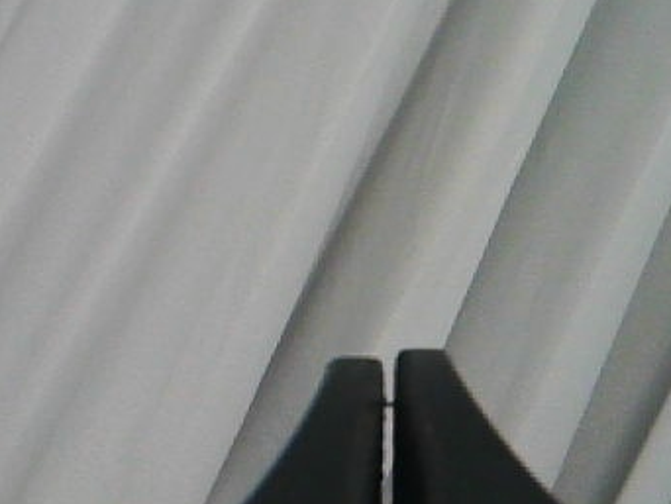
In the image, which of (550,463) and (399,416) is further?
(550,463)

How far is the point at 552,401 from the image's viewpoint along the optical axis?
65.1 cm

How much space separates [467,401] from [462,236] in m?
0.539

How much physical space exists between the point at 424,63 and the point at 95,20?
0.221 metres

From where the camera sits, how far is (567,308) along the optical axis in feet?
2.155

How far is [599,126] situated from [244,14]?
0.263 meters

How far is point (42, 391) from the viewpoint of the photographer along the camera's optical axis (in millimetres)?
644

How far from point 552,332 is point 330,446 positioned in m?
0.581

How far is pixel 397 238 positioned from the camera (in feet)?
2.152

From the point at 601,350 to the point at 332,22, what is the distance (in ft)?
0.962

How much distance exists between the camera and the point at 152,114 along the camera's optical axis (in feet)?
2.103

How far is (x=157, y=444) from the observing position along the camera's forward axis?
2.060 ft

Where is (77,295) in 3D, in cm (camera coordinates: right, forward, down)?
(-16.6, 64.2, 2.7)

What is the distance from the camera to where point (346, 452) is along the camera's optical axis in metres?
0.096

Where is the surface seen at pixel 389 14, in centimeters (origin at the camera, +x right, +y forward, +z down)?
(3.5, 62.4, -15.6)

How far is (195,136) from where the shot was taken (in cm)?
63.6

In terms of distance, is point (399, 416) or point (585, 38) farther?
point (585, 38)

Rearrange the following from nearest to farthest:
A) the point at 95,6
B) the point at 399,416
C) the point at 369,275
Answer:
1. the point at 399,416
2. the point at 95,6
3. the point at 369,275

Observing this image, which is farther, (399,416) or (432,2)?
(432,2)

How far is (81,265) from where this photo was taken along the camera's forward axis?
25.33 inches

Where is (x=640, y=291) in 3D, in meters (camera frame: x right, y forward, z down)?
(0.227, 0.704, 0.029)

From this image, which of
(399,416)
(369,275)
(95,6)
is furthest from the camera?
(369,275)

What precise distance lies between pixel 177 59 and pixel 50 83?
0.082m
